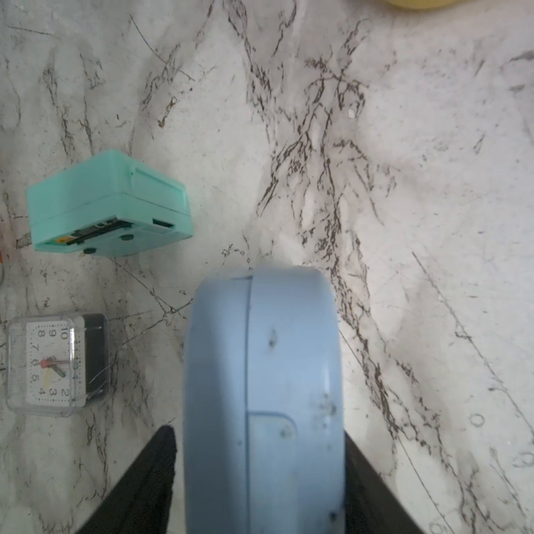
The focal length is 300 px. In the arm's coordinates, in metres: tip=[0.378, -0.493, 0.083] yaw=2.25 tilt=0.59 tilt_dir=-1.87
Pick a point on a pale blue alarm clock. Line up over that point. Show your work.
Pale blue alarm clock: at (264, 392)
Where the gripper would land: (245, 441)
Gap right in the picture: about 0.014 m
Gap up in the picture: about 0.026 m
Picture right, in the arm's axes = (cos(yaw), sin(yaw)) = (cos(2.25), sin(2.25)) = (-0.628, 0.778)
Picture up, in the arm's axes = (-sin(yaw), cos(yaw)) = (-0.778, -0.628)
Move = gap right * picture right + gap up * picture up = 0.014 * (-0.628, 0.778) + 0.026 * (-0.778, -0.628) = (-0.029, -0.005) m
Target = tip + move = (0.378, -0.493) + (-0.029, -0.005) = (0.349, -0.498) m
Distance to move = sqrt((-0.029)^2 + (-0.005)^2) = 0.029 m
Lined up to begin with (within 0.02 m)? 0.029 >= 0.02, so no
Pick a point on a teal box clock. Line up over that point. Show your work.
Teal box clock: at (108, 208)
Where the gripper would land: (245, 441)
Gap right in the picture: about -0.061 m
Gap up in the picture: about 0.076 m
Picture right, in the arm's axes = (cos(yaw), sin(yaw)) = (cos(2.25), sin(2.25)) = (-0.628, 0.778)
Picture up, in the arm's axes = (-sin(yaw), cos(yaw)) = (-0.778, -0.628)
Move = gap right * picture right + gap up * picture up = -0.061 * (-0.628, 0.778) + 0.076 * (-0.778, -0.628) = (-0.021, -0.095) m
Target = tip + move = (0.378, -0.493) + (-0.021, -0.095) = (0.357, -0.588) m
Distance to move = sqrt((-0.021)^2 + (-0.095)^2) = 0.097 m
Lined up to begin with (within 0.02 m)? 0.097 >= 0.02, so no
